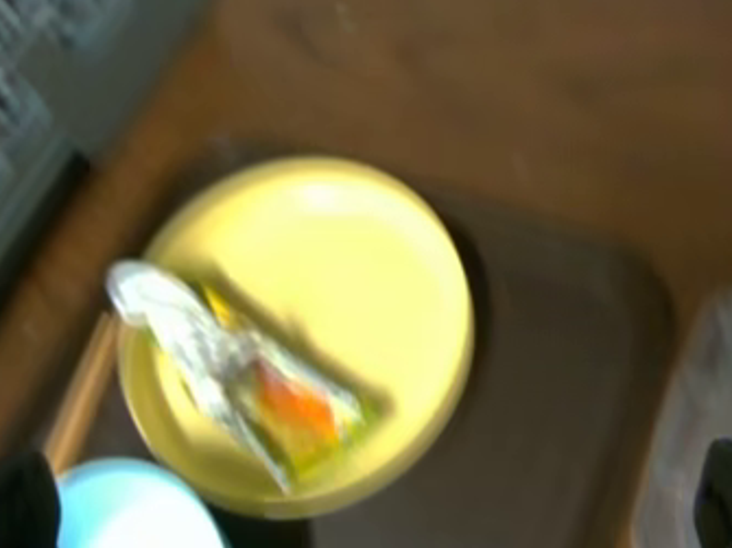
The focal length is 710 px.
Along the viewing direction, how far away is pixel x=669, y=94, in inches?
15.7 in

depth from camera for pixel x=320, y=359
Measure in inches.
14.6 in

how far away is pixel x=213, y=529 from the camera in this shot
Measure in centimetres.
30.2 cm

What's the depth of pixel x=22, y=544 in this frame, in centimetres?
8.8 cm

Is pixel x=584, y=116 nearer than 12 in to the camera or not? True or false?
false

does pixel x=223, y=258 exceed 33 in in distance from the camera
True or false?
false

